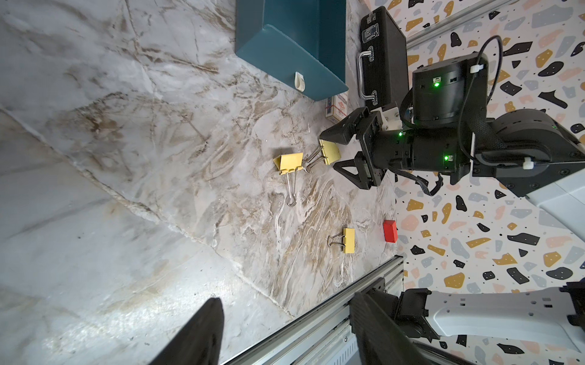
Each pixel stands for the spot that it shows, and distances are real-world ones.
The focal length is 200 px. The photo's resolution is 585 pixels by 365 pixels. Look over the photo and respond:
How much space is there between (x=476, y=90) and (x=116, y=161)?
0.354 metres

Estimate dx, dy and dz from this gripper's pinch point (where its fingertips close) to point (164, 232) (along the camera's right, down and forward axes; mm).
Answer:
(-123, -11, 108)

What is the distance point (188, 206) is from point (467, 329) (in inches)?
20.26

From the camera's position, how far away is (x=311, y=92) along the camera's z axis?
0.362 metres

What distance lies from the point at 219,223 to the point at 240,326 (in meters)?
0.129

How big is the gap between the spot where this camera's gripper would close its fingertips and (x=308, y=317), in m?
0.315

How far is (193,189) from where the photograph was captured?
224mm

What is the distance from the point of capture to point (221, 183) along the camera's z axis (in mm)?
249

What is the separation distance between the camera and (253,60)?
0.280m

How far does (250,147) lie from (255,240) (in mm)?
119

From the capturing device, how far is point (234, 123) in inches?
10.40

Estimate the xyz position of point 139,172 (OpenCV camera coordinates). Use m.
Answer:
(-0.138, -0.015, 0.190)

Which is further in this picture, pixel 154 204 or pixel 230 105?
pixel 230 105

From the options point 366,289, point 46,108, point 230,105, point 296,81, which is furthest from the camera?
point 366,289

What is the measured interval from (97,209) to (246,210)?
147 mm

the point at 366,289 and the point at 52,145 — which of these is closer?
the point at 52,145

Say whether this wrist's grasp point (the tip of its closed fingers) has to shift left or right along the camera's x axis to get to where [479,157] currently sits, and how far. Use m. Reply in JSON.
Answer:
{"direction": "right", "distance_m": 0.207}

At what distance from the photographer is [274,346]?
0.997ft

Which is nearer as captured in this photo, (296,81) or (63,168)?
(63,168)

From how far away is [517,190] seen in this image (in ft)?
0.745

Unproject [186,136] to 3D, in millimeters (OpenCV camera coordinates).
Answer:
(-110, -54, 221)

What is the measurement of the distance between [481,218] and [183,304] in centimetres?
81.3

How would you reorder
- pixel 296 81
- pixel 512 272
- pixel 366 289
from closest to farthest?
pixel 296 81
pixel 366 289
pixel 512 272

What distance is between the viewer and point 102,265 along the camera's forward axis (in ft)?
0.557

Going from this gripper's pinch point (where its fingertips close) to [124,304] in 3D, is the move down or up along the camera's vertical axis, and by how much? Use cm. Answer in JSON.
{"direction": "down", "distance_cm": 4.3}

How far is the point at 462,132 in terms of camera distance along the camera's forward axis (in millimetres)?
235

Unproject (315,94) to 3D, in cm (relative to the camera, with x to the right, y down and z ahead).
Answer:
(4.8, -16.1, 36.9)
